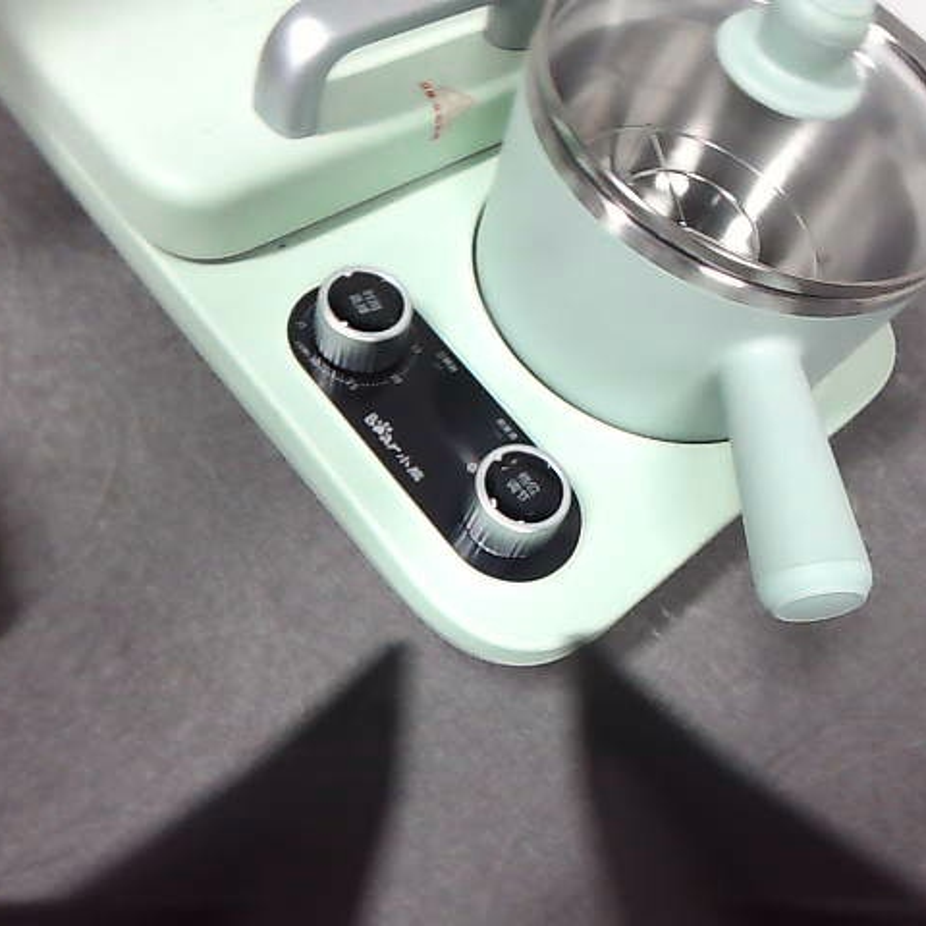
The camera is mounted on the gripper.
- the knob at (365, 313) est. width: 0.033 m
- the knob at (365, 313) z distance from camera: 0.301 m
